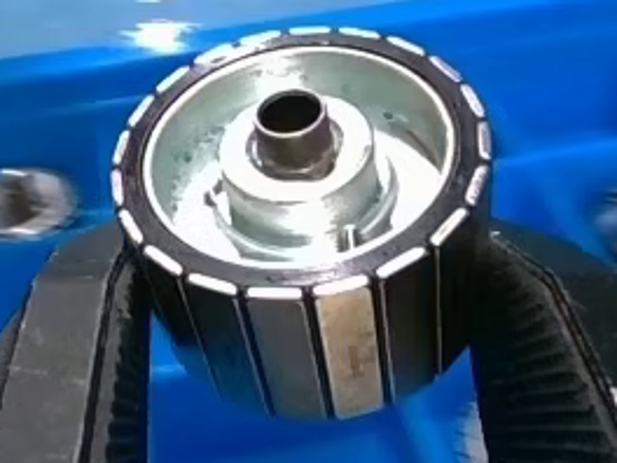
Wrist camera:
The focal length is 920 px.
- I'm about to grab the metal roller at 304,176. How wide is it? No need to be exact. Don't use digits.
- Thirty-four millimetres.
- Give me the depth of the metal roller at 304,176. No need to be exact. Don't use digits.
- Eighty-seven millimetres.
